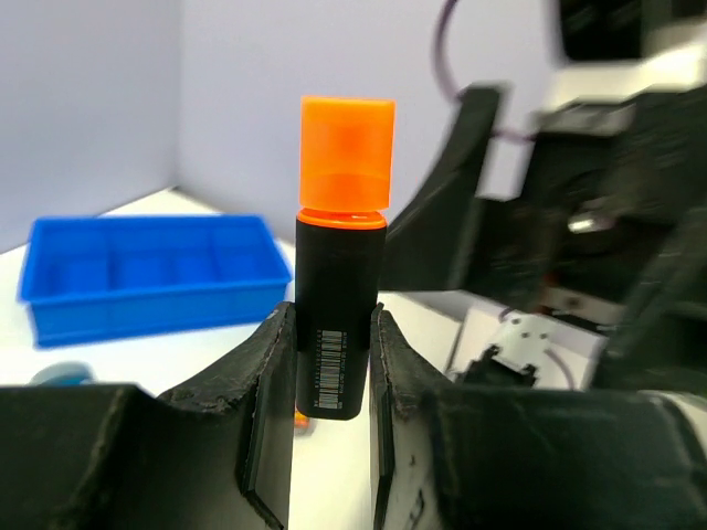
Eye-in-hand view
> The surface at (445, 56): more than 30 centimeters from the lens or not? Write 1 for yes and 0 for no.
1
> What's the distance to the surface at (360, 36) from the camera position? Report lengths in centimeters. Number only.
70.1
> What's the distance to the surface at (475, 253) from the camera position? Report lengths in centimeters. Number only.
21.5
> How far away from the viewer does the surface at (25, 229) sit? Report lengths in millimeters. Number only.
705
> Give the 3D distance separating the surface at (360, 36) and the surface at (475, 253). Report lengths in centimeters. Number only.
61.2
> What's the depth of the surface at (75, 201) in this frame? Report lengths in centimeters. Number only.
76.7
